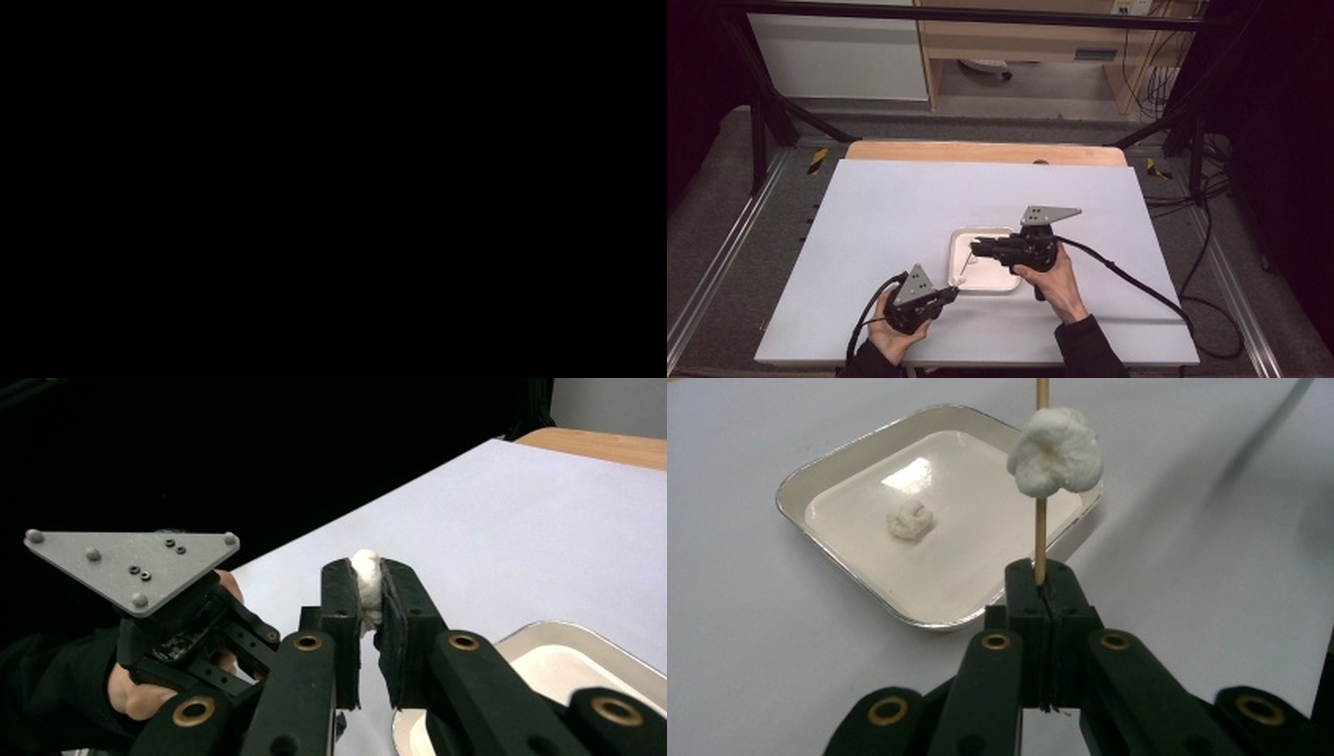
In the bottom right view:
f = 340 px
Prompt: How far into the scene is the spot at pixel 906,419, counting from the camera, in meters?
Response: 0.244m.

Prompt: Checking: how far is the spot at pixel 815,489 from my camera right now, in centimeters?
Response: 21.1cm.

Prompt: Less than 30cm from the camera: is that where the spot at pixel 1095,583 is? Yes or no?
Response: Yes.

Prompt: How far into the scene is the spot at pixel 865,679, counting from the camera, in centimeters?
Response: 14.6cm.

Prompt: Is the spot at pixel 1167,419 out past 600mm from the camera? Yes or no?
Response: No.

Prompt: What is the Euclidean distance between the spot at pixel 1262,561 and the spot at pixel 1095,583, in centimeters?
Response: 10.2cm.

